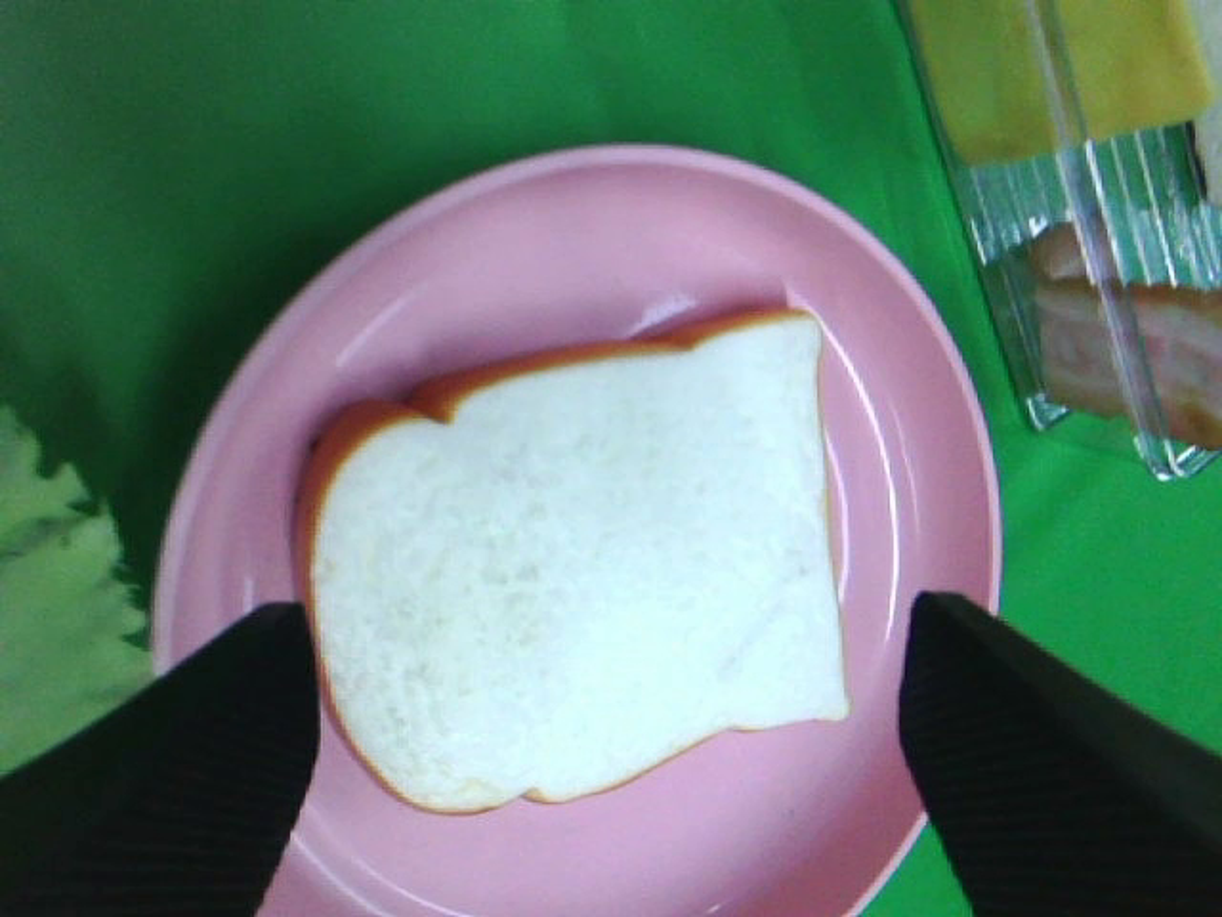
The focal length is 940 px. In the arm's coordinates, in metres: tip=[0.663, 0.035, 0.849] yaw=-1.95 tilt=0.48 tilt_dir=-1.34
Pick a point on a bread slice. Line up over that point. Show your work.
Bread slice: pixel (566, 558)
Going straight down, the gripper lands at: (441, 531)
Error right in the image ≈ 0.027 m
Error up in the image ≈ -0.009 m
Image right, in the arm's axes = (cos(yaw), sin(yaw)) = (cos(-1.95), sin(-1.95)) = (-0.370, -0.929)
Image up, in the arm's axes = (-sin(yaw), cos(yaw)) = (0.929, -0.370)
Move = error right · image right + error up · image up = 0.027 · (-0.370, -0.929) + (-0.009) · (0.929, -0.370) = (-0.018, -0.022) m
Goal = tip + move = (0.663, 0.035) + (-0.018, -0.022) = (0.645, 0.013) m
Distance to move = √((-0.018)² + (-0.022)²) = 0.028 m
Already lined up (within 0.02 m)? 0.028 ≥ 0.02, so no
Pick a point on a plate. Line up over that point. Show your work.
Plate: pixel (596, 243)
Going straight down, the gripper lands at: (441, 531)
Error right in the image ≈ 0.039 m
Error up in the image ≈ 0.062 m
Image right, in the arm's axes = (cos(yaw), sin(yaw)) = (cos(-1.95), sin(-1.95)) = (-0.370, -0.929)
Image up, in the arm's axes = (-sin(yaw), cos(yaw)) = (0.929, -0.370)
Move = error right · image right + error up · image up = 0.039 · (-0.370, -0.929) + 0.062 · (0.929, -0.370) = (0.043, -0.059) m
Goal = tip + move = (0.663, 0.035) + (0.043, -0.059) = (0.706, -0.024) m
Distance to move = √(0.043² + (-0.059)²) = 0.073 m
Already lined up (within 0.02 m)? 0.073 ≥ 0.02, so no
